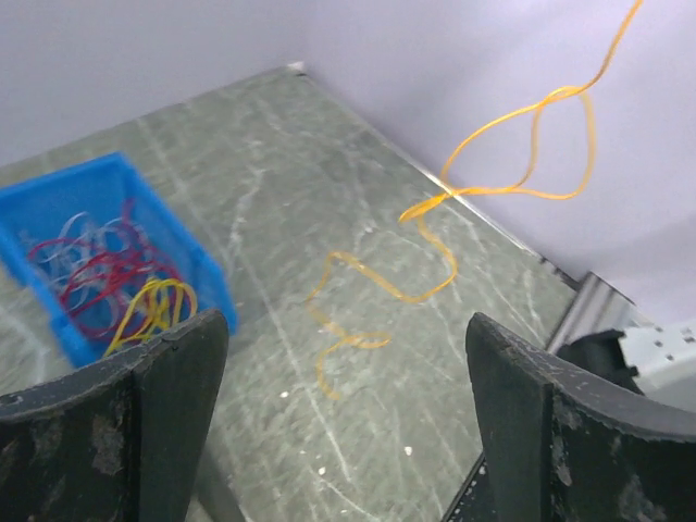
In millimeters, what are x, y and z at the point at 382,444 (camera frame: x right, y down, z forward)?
(40, 214, 546)

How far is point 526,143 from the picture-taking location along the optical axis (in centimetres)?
77.3

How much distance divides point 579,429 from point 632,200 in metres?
0.770

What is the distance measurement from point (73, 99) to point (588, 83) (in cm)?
72.7

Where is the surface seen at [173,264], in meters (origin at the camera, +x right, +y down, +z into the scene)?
(-0.206, 0.005, 0.563)

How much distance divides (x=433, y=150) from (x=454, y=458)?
565mm

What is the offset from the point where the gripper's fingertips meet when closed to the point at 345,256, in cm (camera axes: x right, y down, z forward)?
(-0.3, -2.6, 54.9)

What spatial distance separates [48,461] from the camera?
66 millimetres

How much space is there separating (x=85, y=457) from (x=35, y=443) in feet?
0.044

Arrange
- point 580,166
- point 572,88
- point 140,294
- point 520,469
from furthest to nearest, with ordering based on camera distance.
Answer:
1. point 580,166
2. point 572,88
3. point 140,294
4. point 520,469

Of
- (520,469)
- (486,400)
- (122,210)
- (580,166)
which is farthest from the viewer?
(580,166)

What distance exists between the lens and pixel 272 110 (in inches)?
33.59

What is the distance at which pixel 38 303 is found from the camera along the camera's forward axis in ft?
1.764

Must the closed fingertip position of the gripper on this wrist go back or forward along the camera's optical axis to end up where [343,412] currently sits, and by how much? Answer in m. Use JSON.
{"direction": "forward", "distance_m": 0.407}

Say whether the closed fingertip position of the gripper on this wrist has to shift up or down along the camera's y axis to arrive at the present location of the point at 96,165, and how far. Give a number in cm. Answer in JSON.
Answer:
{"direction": "up", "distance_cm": 12.5}

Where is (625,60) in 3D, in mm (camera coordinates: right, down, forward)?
(379, -273, 622)

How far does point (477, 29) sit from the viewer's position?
727 millimetres

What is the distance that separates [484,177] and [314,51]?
1.407ft

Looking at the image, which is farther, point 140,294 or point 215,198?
point 215,198

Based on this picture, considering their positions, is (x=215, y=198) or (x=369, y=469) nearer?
(x=369, y=469)

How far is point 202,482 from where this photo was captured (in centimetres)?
47.6

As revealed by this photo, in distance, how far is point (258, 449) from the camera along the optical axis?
508 mm

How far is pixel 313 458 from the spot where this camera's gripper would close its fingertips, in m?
0.420

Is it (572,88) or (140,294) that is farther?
(572,88)

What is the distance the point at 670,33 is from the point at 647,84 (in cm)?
6.6

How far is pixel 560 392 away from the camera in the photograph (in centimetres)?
8.2

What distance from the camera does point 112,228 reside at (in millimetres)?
588
